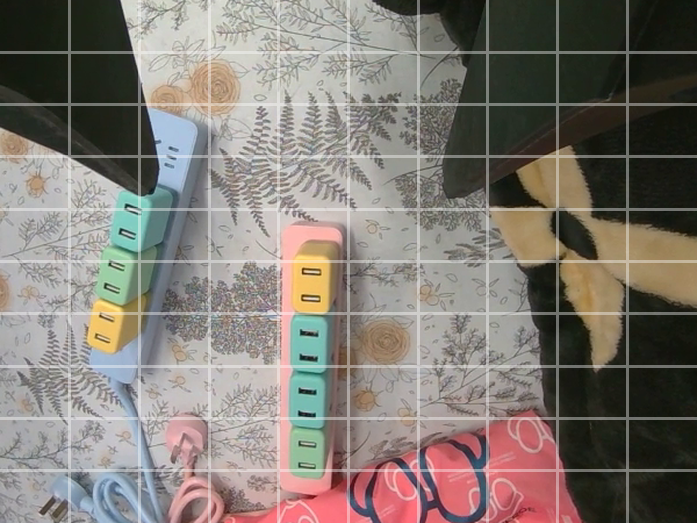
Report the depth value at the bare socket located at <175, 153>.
I'd estimate 13.9 inches.
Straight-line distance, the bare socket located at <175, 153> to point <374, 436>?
approx 11.1 inches
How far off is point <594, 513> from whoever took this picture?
13.0 inches, roughly.
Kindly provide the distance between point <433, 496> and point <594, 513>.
About 4.2 inches.
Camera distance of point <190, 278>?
16.1 inches or so.
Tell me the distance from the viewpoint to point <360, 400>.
Close to 16.7 inches.
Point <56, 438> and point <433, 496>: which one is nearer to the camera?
That would be point <433, 496>.
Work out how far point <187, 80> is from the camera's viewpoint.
The camera is 14.4 inches from point <187, 80>.
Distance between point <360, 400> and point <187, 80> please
Roughly 11.5 inches in a straight line.
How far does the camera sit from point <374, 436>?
Roughly 16.9 inches.
